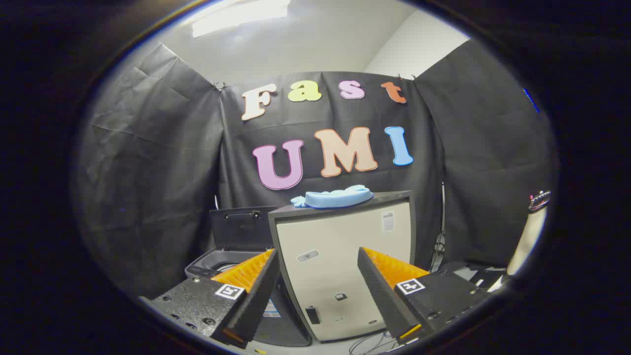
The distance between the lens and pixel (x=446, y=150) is 35.3 inches.
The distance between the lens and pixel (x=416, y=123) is 35.5 inches.
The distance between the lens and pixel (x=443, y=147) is 36.1 inches.
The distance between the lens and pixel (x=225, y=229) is 24.0 inches.
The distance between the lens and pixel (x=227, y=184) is 31.3 inches.
